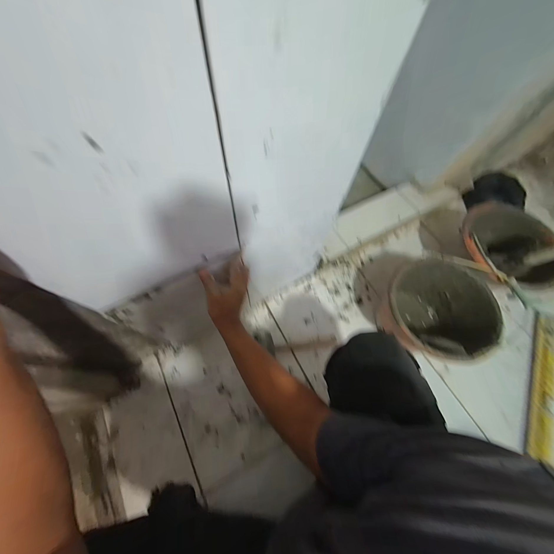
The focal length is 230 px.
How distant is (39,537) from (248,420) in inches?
18.34

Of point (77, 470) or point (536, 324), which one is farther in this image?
point (536, 324)

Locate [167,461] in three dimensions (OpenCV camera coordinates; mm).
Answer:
(-266, 449, 568)

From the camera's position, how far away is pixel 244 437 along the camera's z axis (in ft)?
1.988

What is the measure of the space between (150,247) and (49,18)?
0.677 feet

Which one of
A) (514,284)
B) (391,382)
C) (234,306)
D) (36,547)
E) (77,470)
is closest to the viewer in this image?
(36,547)

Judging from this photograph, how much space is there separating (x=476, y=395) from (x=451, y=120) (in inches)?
34.39

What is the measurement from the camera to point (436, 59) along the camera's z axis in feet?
2.432

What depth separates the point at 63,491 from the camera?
22.5 centimetres

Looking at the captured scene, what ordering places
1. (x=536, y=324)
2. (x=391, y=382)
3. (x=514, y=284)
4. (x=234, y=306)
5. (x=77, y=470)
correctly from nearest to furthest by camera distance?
(x=391, y=382)
(x=234, y=306)
(x=77, y=470)
(x=514, y=284)
(x=536, y=324)

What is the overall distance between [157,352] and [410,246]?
934 mm

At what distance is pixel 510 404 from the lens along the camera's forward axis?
668 mm

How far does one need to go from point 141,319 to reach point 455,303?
0.816m

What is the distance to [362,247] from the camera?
85.5cm

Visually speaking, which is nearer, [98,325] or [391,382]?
[391,382]

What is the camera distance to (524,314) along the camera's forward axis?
771mm

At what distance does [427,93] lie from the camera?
0.799 m

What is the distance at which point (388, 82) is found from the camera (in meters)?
0.890

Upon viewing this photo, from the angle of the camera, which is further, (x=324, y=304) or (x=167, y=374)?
(x=324, y=304)

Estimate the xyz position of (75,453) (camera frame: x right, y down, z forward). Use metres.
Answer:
(-0.457, 0.401, 0.531)

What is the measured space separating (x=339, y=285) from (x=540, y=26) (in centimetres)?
78.0

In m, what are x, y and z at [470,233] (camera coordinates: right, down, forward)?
(0.559, -0.126, 0.677)

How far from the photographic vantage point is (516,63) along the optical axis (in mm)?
607
